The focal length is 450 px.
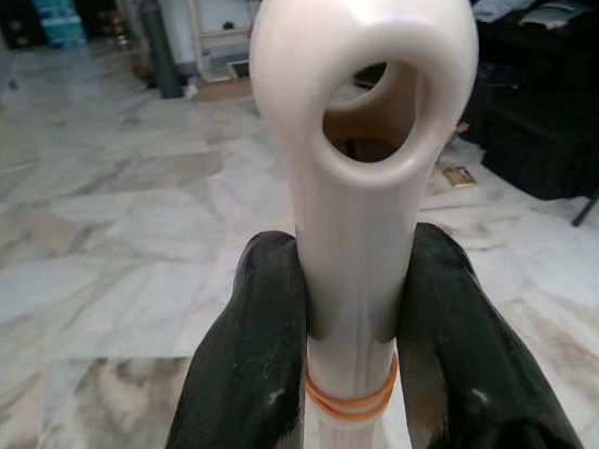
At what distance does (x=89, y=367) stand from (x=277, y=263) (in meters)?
1.11

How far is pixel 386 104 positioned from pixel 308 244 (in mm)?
26

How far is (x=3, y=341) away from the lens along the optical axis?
3.648ft

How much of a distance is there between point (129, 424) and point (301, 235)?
98.7cm

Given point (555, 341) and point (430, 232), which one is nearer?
point (430, 232)

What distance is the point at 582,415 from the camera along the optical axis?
2.773 ft

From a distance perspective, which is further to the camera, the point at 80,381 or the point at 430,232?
the point at 80,381

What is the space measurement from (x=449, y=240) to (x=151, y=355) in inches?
41.97

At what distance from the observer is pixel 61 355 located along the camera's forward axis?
41.84 inches

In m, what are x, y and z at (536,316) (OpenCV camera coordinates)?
(0.571, 0.221, 1.048)

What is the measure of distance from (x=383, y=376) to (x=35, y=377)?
3.757 ft

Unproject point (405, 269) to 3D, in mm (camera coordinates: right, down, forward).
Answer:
(19, 8, 80)

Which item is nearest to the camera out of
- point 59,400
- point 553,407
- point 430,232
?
point 553,407

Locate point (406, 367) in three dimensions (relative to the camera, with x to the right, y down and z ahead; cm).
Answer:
(1.9, 2.6, 8.0)

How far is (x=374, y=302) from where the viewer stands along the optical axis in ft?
0.27

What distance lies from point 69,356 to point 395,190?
3.867ft

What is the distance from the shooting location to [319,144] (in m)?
0.06

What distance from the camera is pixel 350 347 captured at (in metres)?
0.09

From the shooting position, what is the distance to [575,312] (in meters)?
1.05

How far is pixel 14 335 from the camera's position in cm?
113.0

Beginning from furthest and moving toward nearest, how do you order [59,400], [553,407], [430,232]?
1. [59,400]
2. [430,232]
3. [553,407]

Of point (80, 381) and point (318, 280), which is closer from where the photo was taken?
point (318, 280)

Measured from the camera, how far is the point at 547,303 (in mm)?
1078
